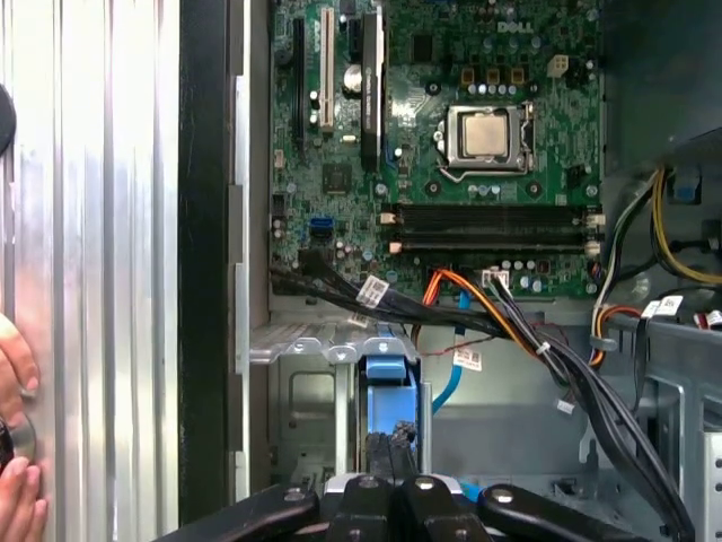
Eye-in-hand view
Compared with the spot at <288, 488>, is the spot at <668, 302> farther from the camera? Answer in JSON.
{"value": true}

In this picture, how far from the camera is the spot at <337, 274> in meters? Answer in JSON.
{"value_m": 0.269}

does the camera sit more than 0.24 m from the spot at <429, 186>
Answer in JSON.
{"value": true}

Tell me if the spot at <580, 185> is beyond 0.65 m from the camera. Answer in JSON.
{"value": false}

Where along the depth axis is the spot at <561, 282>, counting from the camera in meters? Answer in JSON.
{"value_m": 0.332}

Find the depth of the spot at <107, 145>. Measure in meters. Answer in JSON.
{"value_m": 0.348}

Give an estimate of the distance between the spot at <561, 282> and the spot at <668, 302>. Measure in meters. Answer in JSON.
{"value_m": 0.080}

